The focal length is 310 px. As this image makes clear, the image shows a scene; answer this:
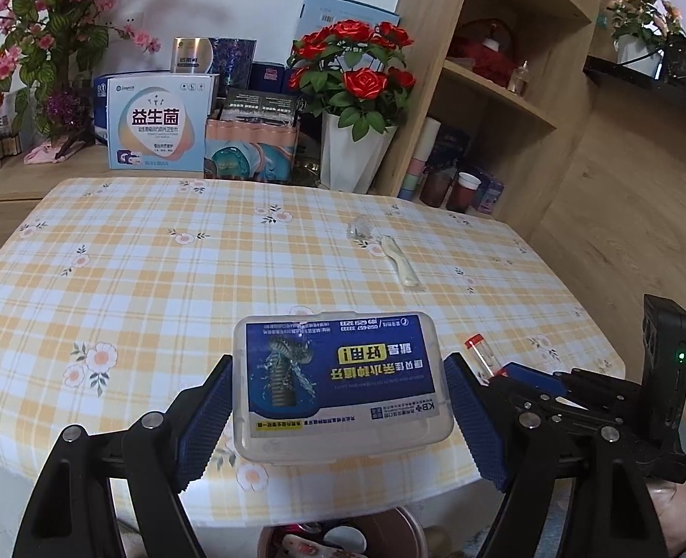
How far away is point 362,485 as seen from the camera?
0.771 feet

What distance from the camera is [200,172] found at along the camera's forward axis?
2.157 feet

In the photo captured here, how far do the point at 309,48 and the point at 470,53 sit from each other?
1.684ft

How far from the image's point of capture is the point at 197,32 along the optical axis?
625mm

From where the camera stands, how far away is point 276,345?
4.06 inches

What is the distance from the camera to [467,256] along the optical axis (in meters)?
0.598

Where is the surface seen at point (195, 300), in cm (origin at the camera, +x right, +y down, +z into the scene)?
(-17.6, 2.6, 34.3)

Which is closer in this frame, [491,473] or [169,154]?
[491,473]

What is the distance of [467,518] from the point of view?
606 millimetres

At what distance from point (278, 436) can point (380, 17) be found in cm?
95.1

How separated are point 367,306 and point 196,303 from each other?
0.217 metres

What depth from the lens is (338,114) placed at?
0.601 m

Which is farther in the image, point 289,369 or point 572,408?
point 572,408

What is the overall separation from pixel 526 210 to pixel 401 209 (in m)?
0.449

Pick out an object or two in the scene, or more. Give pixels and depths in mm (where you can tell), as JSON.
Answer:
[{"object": "clear plastic box", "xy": [342, 385]}, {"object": "bin", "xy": [342, 553]}, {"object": "table", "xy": [139, 266], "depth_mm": 353}]

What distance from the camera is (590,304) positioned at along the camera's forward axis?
664 millimetres

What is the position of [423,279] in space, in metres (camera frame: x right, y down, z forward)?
(0.130, 0.001, 0.497)

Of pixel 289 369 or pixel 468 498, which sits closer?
pixel 289 369
